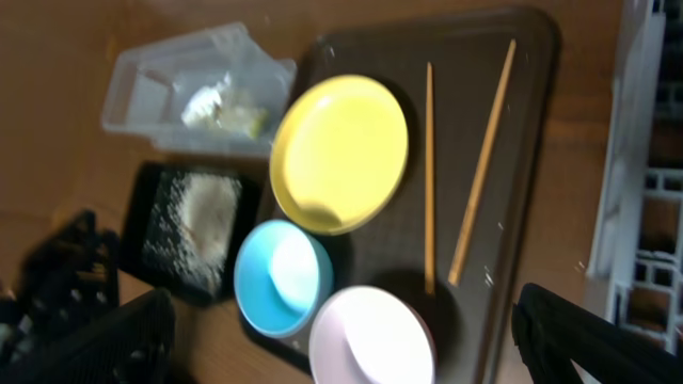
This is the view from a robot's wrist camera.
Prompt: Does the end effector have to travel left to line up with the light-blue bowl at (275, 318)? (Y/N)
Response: Y

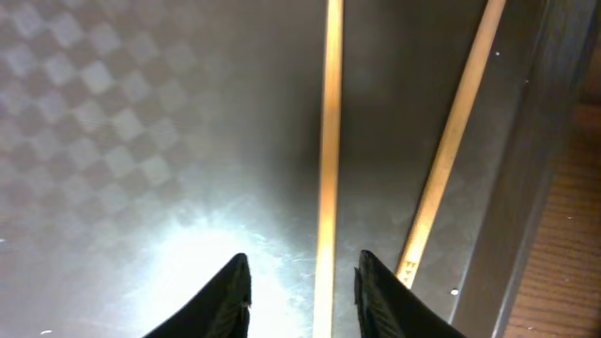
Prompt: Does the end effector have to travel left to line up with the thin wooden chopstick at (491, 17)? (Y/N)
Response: N

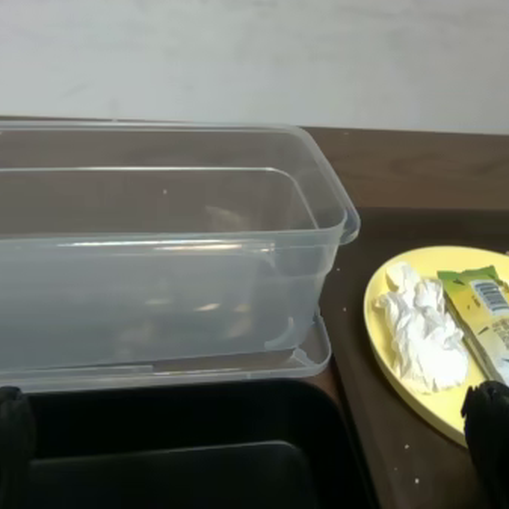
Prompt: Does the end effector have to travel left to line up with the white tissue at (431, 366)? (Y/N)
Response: N

